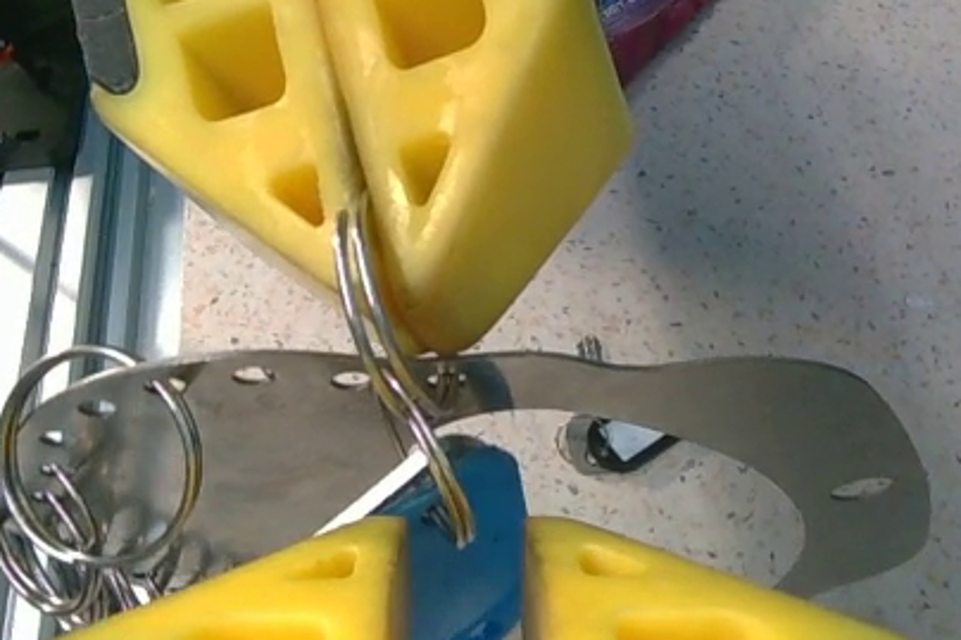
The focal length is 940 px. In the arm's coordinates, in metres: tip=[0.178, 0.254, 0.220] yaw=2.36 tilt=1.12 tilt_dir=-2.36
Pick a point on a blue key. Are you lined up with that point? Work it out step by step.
Blue key: at (462, 595)
Spot straight below the gripper: (465, 591)
Gap right in the picture ~ -0.001 m
Gap up in the picture ~ 0.001 m
Picture right, in the arm's axes = (cos(yaw), sin(yaw)) = (cos(2.36), sin(2.36)) = (-0.710, 0.704)
Picture up, in the arm's axes = (-sin(yaw), cos(yaw)) = (-0.704, -0.710)
Move = gap right * picture right + gap up * picture up = -0.001 * (-0.710, 0.704) + 0.001 * (-0.704, -0.710) = (0.000, -0.001) m
New position = tip + move = (0.178, 0.254) + (0.000, -0.001) = (0.178, 0.253) m
Length of the move = sqrt(0.000**2 + (-0.001)**2) = 0.001 m
Lined up (within 0.02 m)? 0.001 < 0.02, so yes
